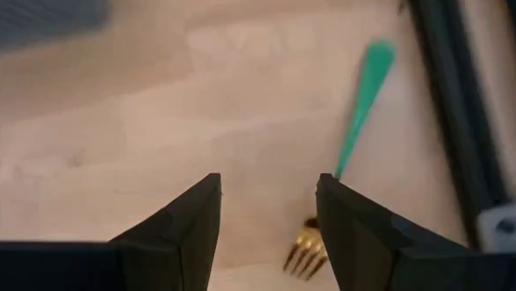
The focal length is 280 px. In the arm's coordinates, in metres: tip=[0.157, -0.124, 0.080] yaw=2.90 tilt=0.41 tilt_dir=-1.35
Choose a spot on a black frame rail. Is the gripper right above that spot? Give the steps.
Black frame rail: at (451, 106)
Going straight down, the gripper lands at: (283, 161)
Gap right in the image ≈ 0.106 m
Gap up in the image ≈ 0.037 m
Image right, in the arm's axes = (cos(yaw), sin(yaw)) = (cos(2.90), sin(2.90)) = (-0.971, 0.239)
Image up, in the arm's axes = (-sin(yaw), cos(yaw)) = (-0.239, -0.971)
Move = gap right · image right + gap up · image up = 0.106 · (-0.971, 0.239) + 0.037 · (-0.239, -0.971) = (-0.112, -0.011) m
Target = tip + move = (0.157, -0.124) + (-0.112, -0.011) = (0.045, -0.135) m
Distance to move = √((-0.112)² + (-0.011)²) = 0.113 m
Lined up (within 0.02 m)? 0.113 ≥ 0.02, so no
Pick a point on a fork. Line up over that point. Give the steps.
Fork: at (359, 114)
Going straight down, the gripper lands at: (283, 161)
Gap right in the image ≈ 0.052 m
Gap up in the image ≈ 0.032 m
Image right, in the arm's axes = (cos(yaw), sin(yaw)) = (cos(2.90), sin(2.90)) = (-0.971, 0.239)
Image up, in the arm's axes = (-sin(yaw), cos(yaw)) = (-0.239, -0.971)
Move = gap right · image right + gap up · image up = 0.052 · (-0.971, 0.239) + 0.032 · (-0.239, -0.971) = (-0.058, -0.019) m
Target = tip + move = (0.157, -0.124) + (-0.058, -0.019) = (0.099, -0.143) m
Distance to move = √((-0.058)² + (-0.019)²) = 0.061 m
Already lined up (within 0.02 m)? 0.061 ≥ 0.02, so no
